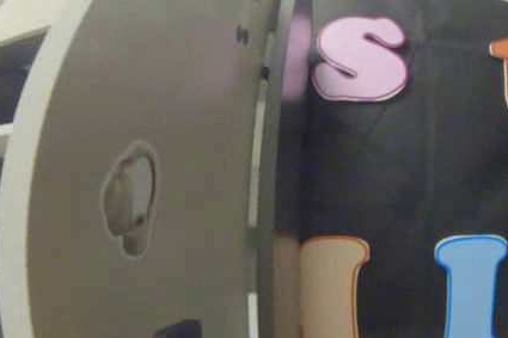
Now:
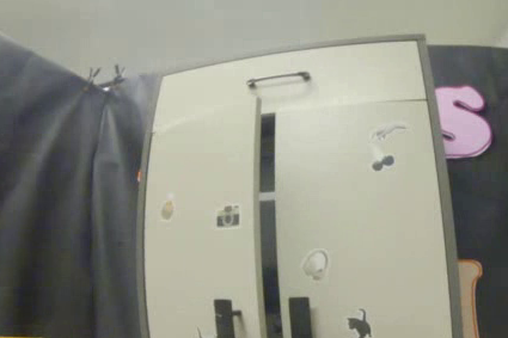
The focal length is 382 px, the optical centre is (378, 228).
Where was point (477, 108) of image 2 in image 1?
[394, 44]
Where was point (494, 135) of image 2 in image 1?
[410, 79]
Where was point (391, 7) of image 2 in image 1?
out of view
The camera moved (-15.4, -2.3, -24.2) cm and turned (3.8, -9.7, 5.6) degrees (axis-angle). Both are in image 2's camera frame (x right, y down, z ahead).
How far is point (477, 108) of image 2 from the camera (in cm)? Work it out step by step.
Same point in image 1: (394, 44)
Lens distortion: too large to triangulate
Estimated depth ≈ 99.1 cm
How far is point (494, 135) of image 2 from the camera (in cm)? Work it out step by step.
Same point in image 1: (410, 79)
Lens distortion: too large to triangulate
Estimated depth ≈ 98.3 cm
